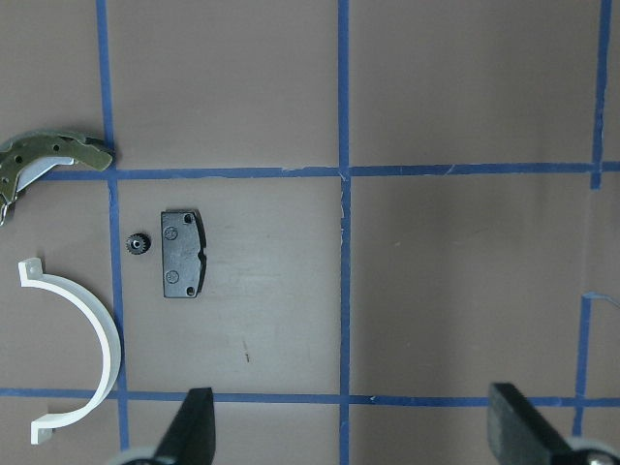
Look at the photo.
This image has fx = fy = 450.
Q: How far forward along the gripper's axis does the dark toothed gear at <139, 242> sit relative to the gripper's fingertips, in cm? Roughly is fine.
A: That'd be 31cm.
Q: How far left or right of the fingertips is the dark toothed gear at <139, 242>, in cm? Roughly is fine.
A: Estimate: 19cm left.
